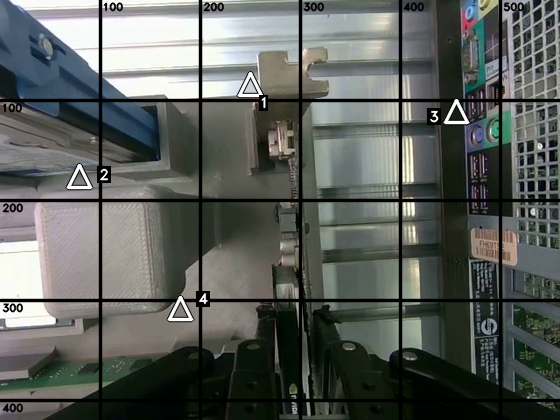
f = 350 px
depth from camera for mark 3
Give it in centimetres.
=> about 20.3 cm
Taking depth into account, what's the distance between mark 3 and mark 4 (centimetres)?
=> about 20.6 cm
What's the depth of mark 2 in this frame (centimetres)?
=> about 20.7 cm
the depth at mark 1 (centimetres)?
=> about 21.8 cm
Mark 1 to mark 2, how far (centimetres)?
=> about 11.9 cm
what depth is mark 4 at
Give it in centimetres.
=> about 21.4 cm
